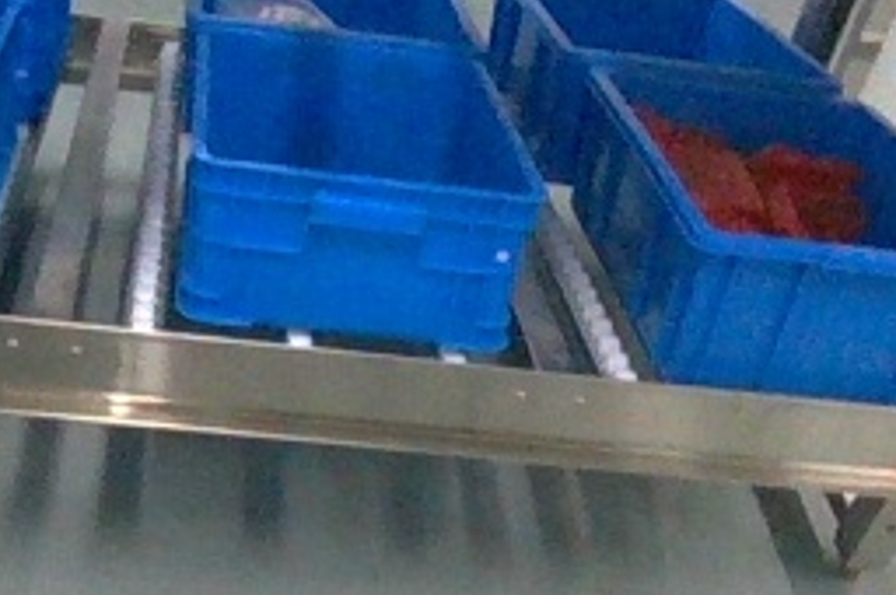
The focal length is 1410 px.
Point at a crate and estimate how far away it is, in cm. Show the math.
Pixel: (285, 229)
Edge pixels: (191, 170), (539, 207)
Span in the image = √((539 - 191)² + (207 - 170)²) = 350 px
Physical span ≈ 31.1 cm
Distance = focal length × physical span / span in the image = 1410 × 31.1 / 350 = 125.3 cm
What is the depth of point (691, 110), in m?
1.656
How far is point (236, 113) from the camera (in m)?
1.637
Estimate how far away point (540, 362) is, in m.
1.317
